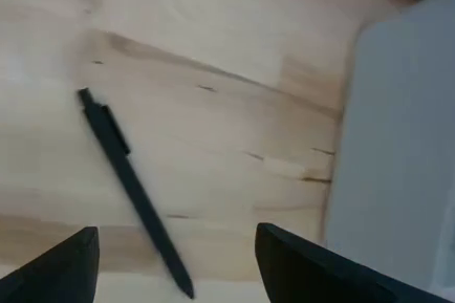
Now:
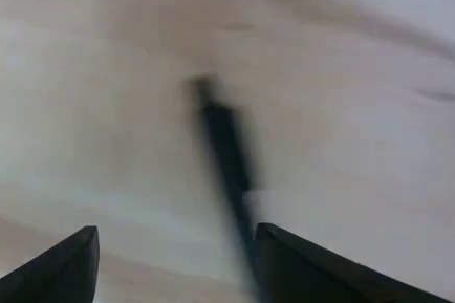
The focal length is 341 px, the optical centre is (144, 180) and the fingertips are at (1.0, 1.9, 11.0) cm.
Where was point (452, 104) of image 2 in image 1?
[215, 93]
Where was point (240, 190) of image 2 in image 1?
[124, 155]
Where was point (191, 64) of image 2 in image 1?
[72, 84]
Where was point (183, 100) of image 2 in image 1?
[74, 104]
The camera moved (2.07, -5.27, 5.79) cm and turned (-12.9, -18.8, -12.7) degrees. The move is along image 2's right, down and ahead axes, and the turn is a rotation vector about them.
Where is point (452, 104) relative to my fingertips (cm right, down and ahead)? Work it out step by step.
In image 1: (215, 93)
Lens distortion: small
Without the rotation = (215, 93) rotated by (12.9, 18.8, 12.7) degrees = (392, 21)
Shift in y = 21 − 104 = -83 px
Pixels from centre = 21 − 180 = -159 px
Depth = (focal length × move down − pixels from centre × move ahead) ÷ shift = (341 × (-5.27) − (-159) × 5.79) ÷ (-83) = (-1797.07 − (-920.61)) ÷ (-83) = -876.46 ÷ (-83) = 10.6 cm
Right of the camera = (x − centre x) × depth ÷ focal length = (452 − 144) × 10.6 ÷ 341 = 9.6 cm
Down from the camera = (y − centre y) × depth ÷ focal length = (104 − 180) × 10.6 ÷ 341 = -2.4 cm
From the fingertips = (right, down, depth) − fingertips = (9.6, -2.4, 10.6) − (1.0, 1.9, 11.0) = (8.6, -4.3, -0.4) cm
Between the fingers? no
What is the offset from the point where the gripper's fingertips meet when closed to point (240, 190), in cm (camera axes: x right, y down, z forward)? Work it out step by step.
In image 1: (124, 155)
Lens distortion: small
Without the rotation = (124, 155) rotated by (12.9, 18.8, 12.7) degrees = (255, 81)
Shift in y = 81 − 190 = -109 px
Pixels from centre = 81 − 180 = -99 px
Depth = (focal length × move down − pixels from centre × move ahead) ÷ shift = (341 × (-5.27) − (-99) × 5.79) ÷ (-109) = (-1797.07 − (-573.21)) ÷ (-109) = -1223.86 ÷ (-109) = 11.2 cm
Right of the camera = (x − centre x) × depth ÷ focal length = (240 − 144) × 11.2 ÷ 341 = 3.2 cm
Down from the camera = (y − centre y) × depth ÷ focal length = (190 − 180) × 11.2 ÷ 341 = 0.3 cm
From the fingertips = (right, down, depth) − fingertips = (3.2, 0.3, 11.2) − (1.0, 1.9, 11.0) = (2.2, -1.6, 0.2) cm
Between the fingers? maybe
